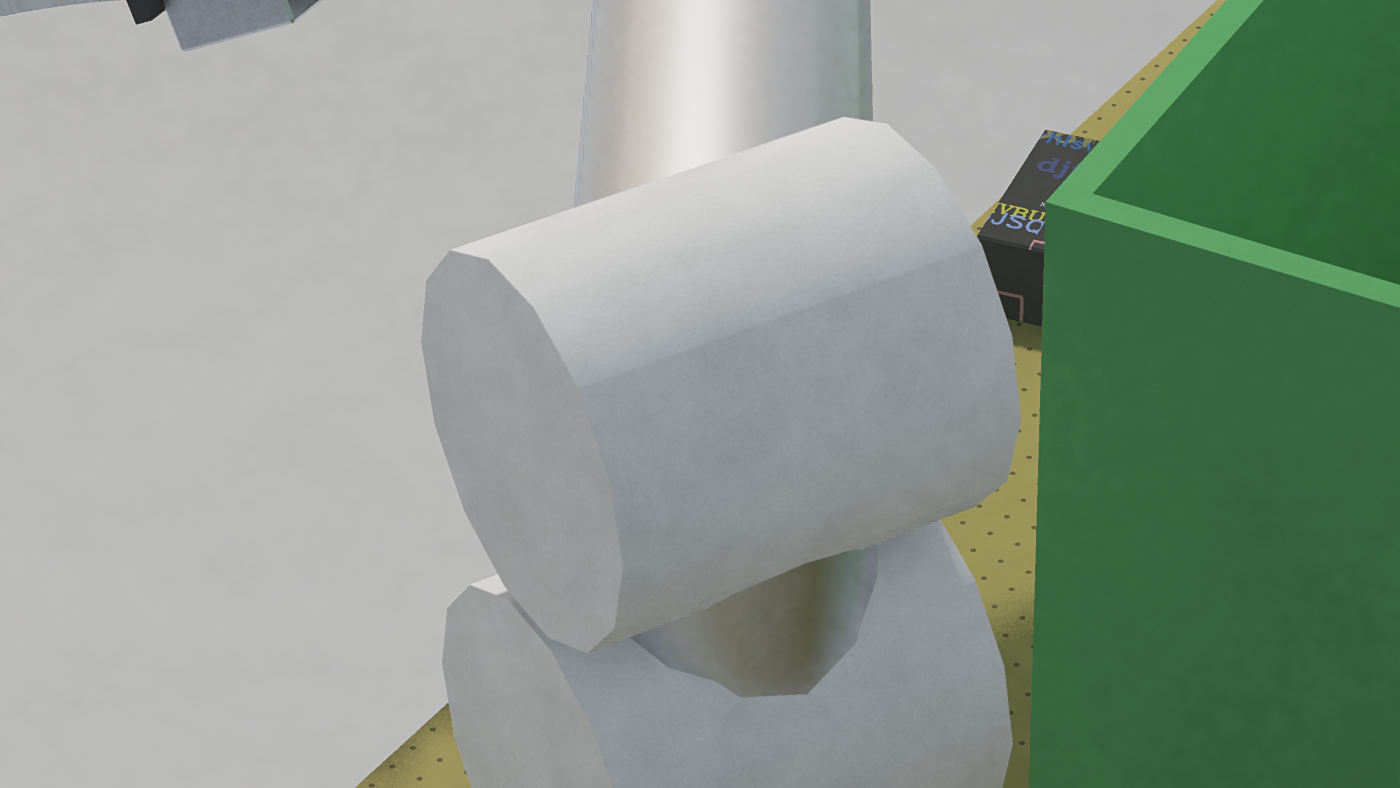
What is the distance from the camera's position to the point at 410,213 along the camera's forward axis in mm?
2909

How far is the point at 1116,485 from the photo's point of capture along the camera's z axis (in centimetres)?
119.5

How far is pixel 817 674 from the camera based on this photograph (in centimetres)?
104.7

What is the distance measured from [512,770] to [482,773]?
0.020 metres

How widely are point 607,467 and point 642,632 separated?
7.1 centimetres

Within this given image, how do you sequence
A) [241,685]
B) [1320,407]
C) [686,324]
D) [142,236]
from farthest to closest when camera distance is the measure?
[142,236] > [241,685] > [1320,407] > [686,324]

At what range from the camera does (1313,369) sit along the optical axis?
3.752ft

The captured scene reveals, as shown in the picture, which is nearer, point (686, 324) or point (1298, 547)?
point (686, 324)

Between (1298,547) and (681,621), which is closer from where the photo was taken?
(681,621)

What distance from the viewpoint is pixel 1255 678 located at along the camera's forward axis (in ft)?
3.956

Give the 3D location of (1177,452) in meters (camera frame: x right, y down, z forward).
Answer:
(0.114, 0.014, 1.179)

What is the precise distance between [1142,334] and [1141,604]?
0.081 meters

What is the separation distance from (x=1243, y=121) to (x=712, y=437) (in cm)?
29.8

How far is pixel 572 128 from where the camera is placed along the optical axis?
9.772ft

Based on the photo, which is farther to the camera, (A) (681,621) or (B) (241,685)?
(B) (241,685)

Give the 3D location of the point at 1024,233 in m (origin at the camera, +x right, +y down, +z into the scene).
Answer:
(0.098, -0.048, 1.481)

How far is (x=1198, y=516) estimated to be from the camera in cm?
118.7

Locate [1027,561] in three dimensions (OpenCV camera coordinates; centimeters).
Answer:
(9.3, 4.8, 140.1)

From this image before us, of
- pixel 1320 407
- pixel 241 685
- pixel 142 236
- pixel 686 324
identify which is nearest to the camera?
pixel 686 324

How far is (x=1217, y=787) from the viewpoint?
1.233 metres

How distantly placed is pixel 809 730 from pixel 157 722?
1.529 m

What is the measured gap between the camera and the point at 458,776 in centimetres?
133.1

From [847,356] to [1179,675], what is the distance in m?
0.250
